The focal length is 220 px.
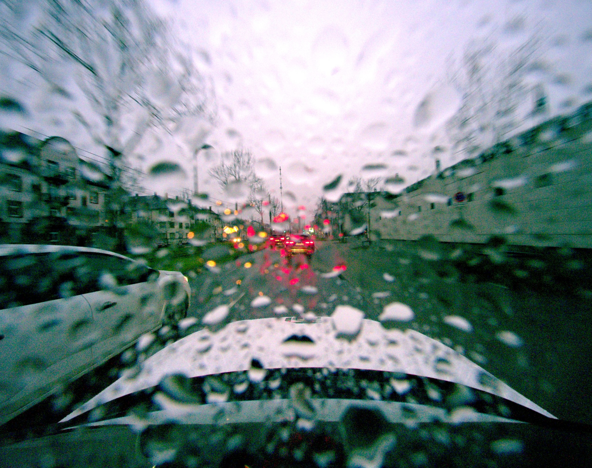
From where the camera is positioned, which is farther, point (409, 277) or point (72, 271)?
point (409, 277)

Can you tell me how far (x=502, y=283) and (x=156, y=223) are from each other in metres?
71.7

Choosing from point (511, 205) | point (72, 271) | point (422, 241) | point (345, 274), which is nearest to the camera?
point (72, 271)

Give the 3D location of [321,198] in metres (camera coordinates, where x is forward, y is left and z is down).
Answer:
(50.87, -4.90, -7.86)

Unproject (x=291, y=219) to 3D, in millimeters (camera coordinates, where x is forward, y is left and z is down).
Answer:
(13067, 540, -789)

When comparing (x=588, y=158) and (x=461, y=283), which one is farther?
(x=588, y=158)

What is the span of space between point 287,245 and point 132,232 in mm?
66588

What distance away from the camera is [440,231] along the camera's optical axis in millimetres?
20039

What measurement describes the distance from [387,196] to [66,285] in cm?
3554

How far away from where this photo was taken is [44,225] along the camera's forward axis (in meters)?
32.0

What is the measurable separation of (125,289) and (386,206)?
33.7 m

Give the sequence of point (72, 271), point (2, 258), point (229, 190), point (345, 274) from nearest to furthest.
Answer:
point (2, 258)
point (72, 271)
point (345, 274)
point (229, 190)

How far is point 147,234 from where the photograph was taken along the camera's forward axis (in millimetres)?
61604

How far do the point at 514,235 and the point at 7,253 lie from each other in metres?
18.5

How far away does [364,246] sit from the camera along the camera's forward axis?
19.4 meters

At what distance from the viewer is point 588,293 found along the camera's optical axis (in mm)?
4264

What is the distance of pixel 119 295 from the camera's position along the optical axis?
8.33ft

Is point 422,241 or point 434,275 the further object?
point 422,241

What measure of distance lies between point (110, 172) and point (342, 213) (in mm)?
28204

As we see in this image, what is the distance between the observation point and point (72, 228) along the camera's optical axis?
3590 centimetres

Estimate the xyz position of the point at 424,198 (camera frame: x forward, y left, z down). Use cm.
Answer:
(2220, -1251, -342)

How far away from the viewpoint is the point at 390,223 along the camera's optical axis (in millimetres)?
31277

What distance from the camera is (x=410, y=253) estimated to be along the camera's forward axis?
1287cm
